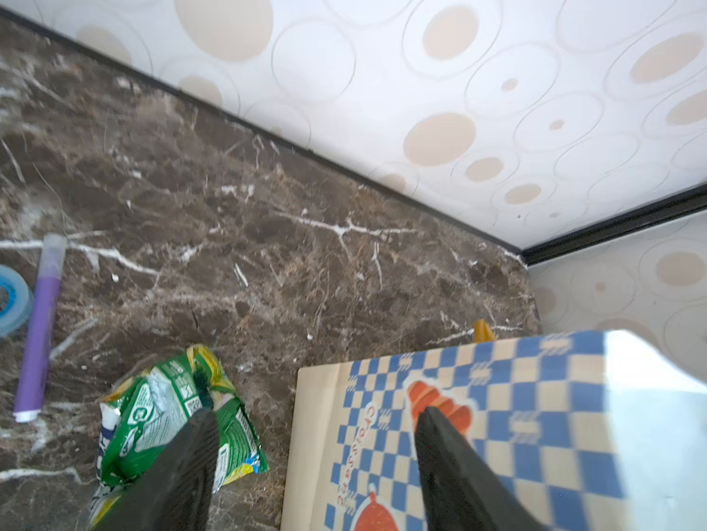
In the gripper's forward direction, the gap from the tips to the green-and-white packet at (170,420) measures 0.095 meters.
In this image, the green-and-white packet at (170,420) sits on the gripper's left.
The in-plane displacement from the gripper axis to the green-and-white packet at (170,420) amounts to 0.105 meters left and 0.123 meters down.
